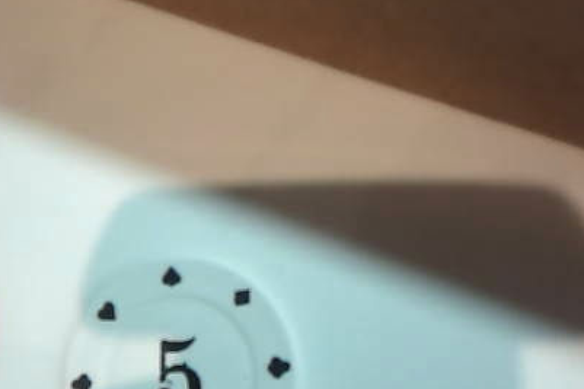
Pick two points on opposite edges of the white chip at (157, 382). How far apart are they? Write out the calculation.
Physical size ~ 3.8 cm
Edge pixels: (66, 387), (293, 375)
Size in the image = sqrt((293 - 66)**2 + (387 - 375)**2) = 227 px
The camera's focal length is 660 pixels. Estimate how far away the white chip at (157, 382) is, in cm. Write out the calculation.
Depth = focal length * physical size / size in the image = 660 * 3.8 / 227 = 11.0 cm
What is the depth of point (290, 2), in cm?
10.1
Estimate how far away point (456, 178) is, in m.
0.106
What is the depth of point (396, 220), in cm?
10.7
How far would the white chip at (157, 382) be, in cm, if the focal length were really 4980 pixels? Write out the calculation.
Depth = focal length * physical size / size in the image = 4980 * 3.8 / 227 = 83.4 cm
